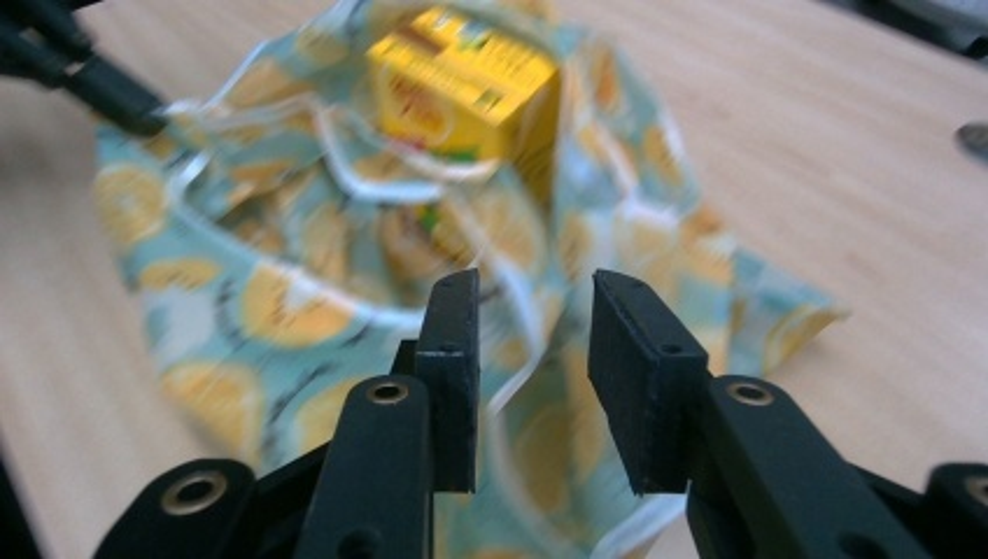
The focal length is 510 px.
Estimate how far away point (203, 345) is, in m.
0.199
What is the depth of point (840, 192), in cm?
29.7
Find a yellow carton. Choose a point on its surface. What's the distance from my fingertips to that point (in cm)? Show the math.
Where the fingertips would meet: pixel (533, 308), depth ≈ 11.2 cm
Yellow carton: pixel (464, 82), depth ≈ 17.5 cm
Ahead = object depth - fingertip depth = 17.5 - 11.2 = 6.3 cm
Right of the fingertips ≈ -1.9 cm
Down from the fingertips ≈ -7.5 cm
Distance = sqrt(ahead^2 + right^2 + down^2) = sqrt(6.3^2 + (-1.9)^2 + (-7.5)^2) = 10.0 cm
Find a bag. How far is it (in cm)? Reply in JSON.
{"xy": [290, 224], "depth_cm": 24.5}
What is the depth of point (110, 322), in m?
0.240
